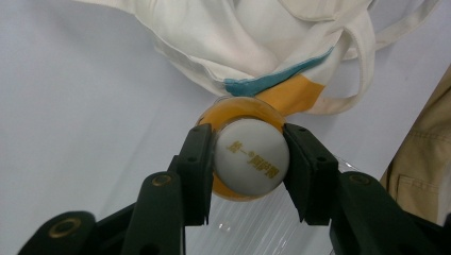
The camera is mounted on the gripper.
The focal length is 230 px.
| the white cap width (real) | 0.029 metres |
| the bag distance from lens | 0.204 metres |
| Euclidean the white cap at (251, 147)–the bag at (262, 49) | 0.139 metres |
